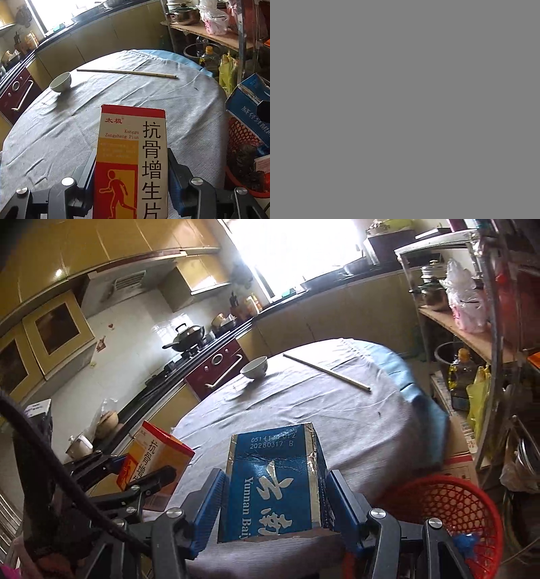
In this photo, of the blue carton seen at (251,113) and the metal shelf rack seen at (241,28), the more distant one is the metal shelf rack.
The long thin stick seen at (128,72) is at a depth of 23.0 inches.
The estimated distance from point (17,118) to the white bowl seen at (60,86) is 19.4 inches.
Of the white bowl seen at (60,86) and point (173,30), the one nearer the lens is the white bowl seen at (60,86).
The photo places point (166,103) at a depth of 15.9 inches.
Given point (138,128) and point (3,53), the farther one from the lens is point (3,53).
